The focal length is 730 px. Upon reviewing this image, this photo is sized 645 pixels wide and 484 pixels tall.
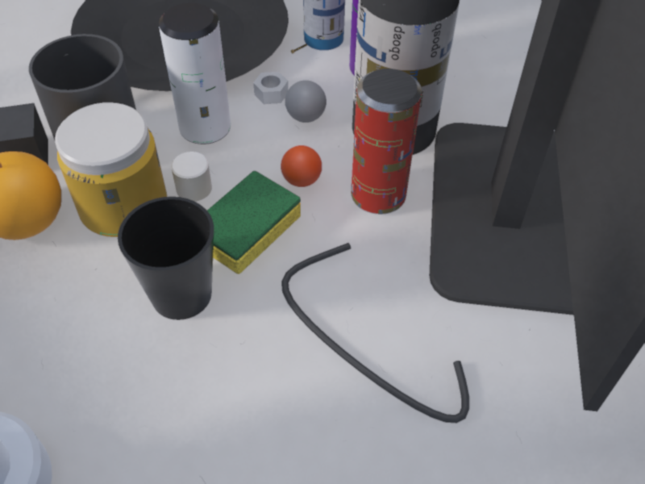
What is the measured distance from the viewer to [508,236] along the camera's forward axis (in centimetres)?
66.0

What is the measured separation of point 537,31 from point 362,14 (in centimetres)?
15.9

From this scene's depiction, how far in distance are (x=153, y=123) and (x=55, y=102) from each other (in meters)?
0.134

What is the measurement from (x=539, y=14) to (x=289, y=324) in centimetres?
31.2

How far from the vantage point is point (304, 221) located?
682 mm

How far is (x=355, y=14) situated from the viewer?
2.448ft

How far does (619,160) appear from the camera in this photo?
41.1cm

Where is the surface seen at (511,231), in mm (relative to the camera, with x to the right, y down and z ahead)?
(171, -10, 664)

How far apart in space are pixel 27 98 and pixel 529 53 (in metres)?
0.523

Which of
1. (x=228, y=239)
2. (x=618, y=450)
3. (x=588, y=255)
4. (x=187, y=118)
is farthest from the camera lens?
(x=187, y=118)

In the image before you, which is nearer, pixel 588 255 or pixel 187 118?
pixel 588 255

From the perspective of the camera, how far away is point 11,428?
0.516 m

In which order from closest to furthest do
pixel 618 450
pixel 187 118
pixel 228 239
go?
pixel 618 450
pixel 228 239
pixel 187 118

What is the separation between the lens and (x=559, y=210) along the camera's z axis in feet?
2.232

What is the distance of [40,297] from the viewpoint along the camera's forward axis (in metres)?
0.627

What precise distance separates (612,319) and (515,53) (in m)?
0.519

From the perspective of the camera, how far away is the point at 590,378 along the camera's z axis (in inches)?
16.61

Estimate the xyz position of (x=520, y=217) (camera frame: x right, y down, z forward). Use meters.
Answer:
(0.177, -0.022, 0.654)

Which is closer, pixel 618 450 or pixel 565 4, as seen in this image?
pixel 565 4

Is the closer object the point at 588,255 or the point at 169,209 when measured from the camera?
the point at 588,255

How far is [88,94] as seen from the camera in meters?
0.637

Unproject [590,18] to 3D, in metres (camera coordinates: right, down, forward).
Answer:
(0.180, -0.150, 0.491)

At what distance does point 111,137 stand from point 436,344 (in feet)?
1.047
